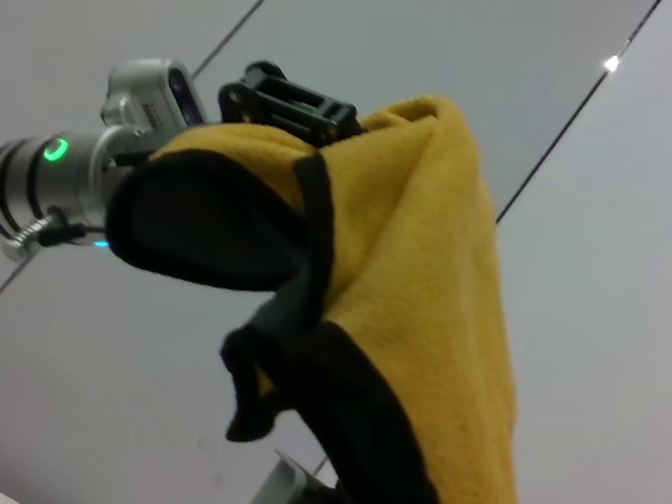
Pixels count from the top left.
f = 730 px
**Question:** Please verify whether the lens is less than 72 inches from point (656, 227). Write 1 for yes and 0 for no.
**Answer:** 1

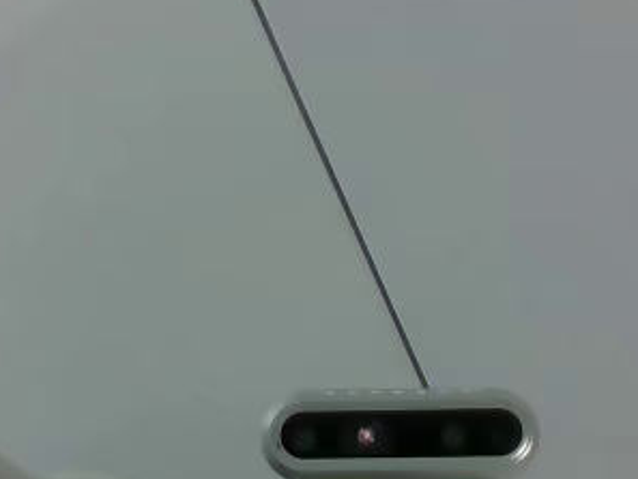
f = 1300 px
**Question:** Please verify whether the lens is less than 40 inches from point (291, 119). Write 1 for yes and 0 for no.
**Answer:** 1

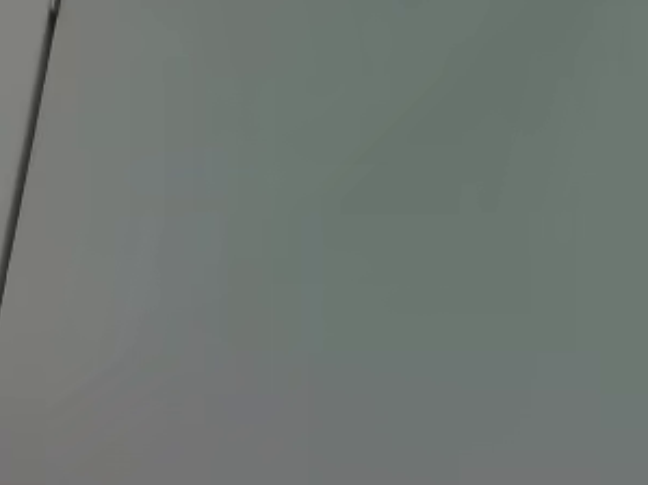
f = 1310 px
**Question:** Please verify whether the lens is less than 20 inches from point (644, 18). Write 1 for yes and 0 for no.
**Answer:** 0

